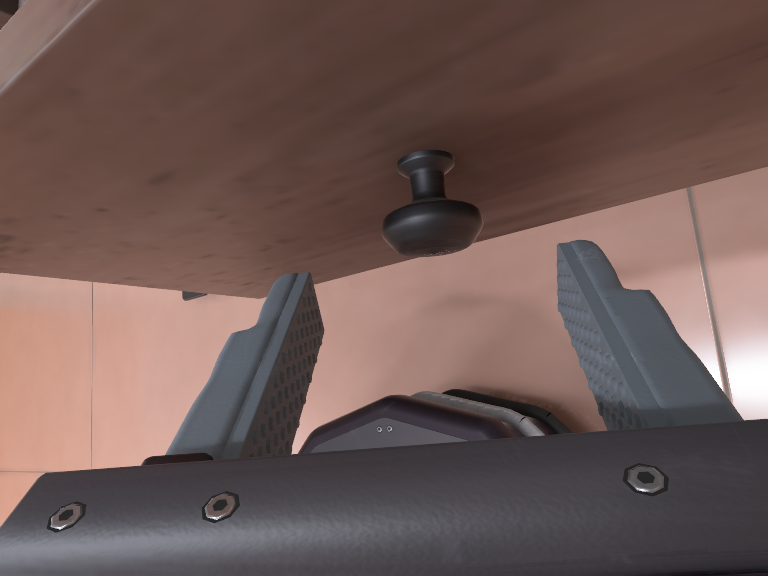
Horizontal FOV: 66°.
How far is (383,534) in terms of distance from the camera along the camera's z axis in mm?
65

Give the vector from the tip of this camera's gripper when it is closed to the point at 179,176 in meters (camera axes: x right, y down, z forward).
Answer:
(-0.083, -0.038, 0.036)

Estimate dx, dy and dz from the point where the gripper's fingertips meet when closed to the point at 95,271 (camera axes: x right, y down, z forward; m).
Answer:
(-0.168, -0.009, 0.150)

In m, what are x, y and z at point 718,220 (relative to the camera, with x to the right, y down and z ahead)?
(0.419, -0.085, 0.735)

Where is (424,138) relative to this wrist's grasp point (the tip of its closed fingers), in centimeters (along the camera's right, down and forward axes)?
(-0.1, -4.8, 2.3)

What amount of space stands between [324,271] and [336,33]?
236 millimetres

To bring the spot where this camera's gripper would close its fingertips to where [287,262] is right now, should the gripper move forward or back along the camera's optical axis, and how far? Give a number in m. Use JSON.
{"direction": "forward", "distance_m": 0.166}

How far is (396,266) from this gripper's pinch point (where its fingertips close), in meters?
0.885

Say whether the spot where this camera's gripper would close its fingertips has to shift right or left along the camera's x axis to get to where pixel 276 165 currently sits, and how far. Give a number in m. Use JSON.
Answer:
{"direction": "left", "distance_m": 0.050}

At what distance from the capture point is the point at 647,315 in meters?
0.117

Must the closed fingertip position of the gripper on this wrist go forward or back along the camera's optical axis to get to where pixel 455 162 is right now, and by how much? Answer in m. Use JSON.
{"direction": "forward", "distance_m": 0.044}

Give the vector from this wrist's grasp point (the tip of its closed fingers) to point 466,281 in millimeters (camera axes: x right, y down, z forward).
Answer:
(120, -11, 791)

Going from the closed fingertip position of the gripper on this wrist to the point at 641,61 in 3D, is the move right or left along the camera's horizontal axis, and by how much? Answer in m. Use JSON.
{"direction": "right", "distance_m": 0.052}

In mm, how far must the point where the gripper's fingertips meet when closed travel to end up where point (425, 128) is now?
51

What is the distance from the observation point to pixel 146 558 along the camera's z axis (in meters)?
0.067

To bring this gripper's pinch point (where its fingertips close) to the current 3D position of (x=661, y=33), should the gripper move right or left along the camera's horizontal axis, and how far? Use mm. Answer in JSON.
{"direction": "right", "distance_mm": 52}

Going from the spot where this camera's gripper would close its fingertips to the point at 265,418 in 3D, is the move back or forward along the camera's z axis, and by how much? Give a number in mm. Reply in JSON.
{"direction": "back", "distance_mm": 49}

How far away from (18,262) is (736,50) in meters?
0.303

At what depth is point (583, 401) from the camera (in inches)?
32.22

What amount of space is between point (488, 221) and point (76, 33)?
199mm
